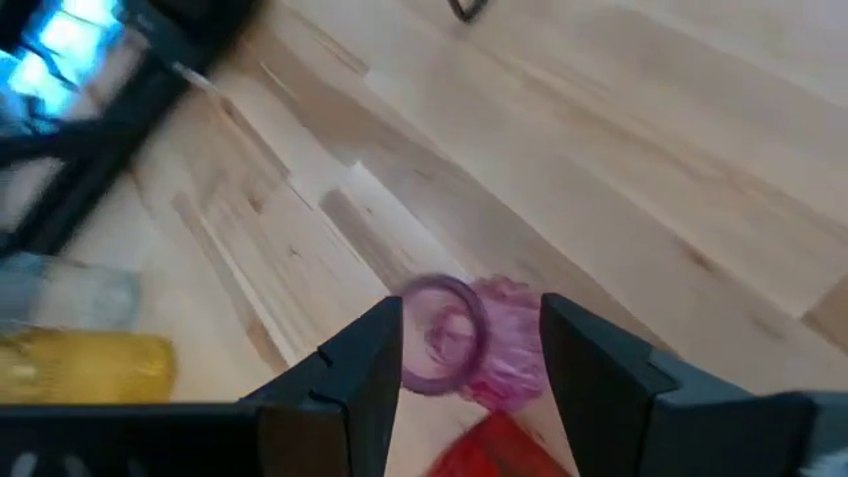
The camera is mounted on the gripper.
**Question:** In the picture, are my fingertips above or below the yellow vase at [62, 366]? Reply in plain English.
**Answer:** In the picture, the fingertips are above the yellow vase at [62, 366].

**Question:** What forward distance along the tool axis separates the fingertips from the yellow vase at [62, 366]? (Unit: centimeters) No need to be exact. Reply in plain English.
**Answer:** Along where the gripper points, the separation between its tips and the yellow vase at [62, 366] is 13 cm.

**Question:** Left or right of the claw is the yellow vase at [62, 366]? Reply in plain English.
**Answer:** To center on the yellow vase at [62, 366], the arm must translate left.

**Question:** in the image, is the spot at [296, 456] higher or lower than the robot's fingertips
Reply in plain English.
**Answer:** The spot at [296, 456] is lower in the image.

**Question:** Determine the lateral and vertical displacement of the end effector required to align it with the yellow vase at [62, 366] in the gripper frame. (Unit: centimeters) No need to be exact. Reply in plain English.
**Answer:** In the gripper frame, pointing the fingers straight at the yellow vase at [62, 366] calls for a shift of 25 cm to the left and 12 cm down.

